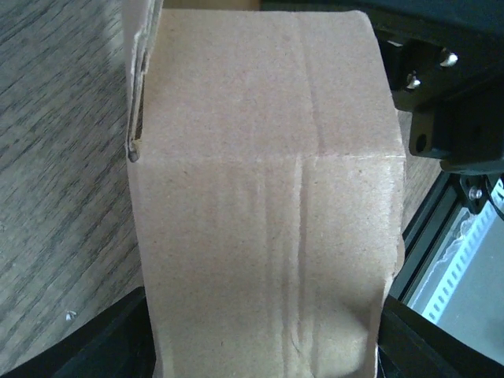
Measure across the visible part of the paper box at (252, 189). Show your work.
Physical size ≈ 5.7 cm
Edge pixels: (131, 189), (402, 189)
Size in the image = 402 − 131 = 271 px
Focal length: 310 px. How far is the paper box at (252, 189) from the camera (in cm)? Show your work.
Distance = focal length × physical size / size in the image = 310 × 5.7 / 271 = 6.5 cm
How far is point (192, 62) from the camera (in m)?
0.069
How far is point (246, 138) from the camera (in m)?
0.063
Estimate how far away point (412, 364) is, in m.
0.062
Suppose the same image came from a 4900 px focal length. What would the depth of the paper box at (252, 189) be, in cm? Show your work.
Distance = focal length × physical size / size in the image = 4900 × 5.7 / 271 = 103.1 cm
